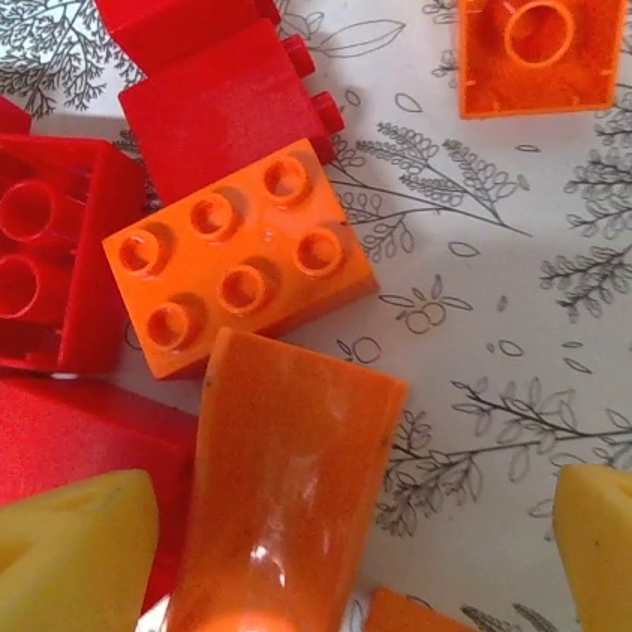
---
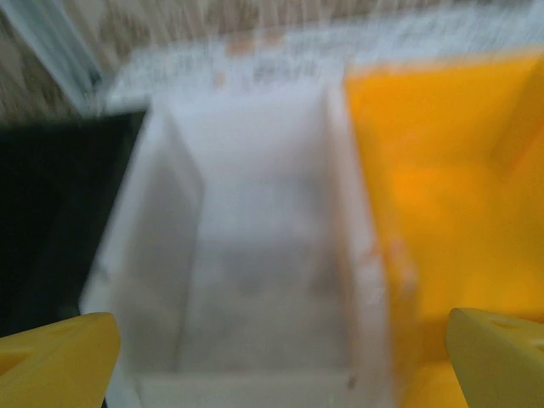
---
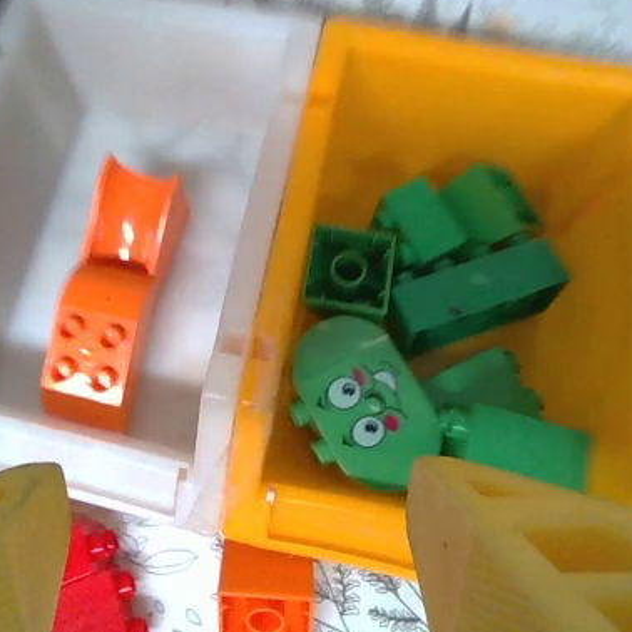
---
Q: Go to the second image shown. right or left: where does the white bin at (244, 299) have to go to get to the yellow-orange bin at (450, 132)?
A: Right
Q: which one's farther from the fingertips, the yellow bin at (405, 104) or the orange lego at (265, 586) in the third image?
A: The yellow bin
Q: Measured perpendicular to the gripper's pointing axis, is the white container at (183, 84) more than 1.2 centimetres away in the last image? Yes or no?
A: Yes
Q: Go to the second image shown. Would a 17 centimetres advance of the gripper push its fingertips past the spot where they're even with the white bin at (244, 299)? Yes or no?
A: Yes
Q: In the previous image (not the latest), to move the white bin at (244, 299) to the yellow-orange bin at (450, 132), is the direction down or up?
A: Up
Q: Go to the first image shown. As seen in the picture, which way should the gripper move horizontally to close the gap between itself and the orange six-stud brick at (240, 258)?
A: Left
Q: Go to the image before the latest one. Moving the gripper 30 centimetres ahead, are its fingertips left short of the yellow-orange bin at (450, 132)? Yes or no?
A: No
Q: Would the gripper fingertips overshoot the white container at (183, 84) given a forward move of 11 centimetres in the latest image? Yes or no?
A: No
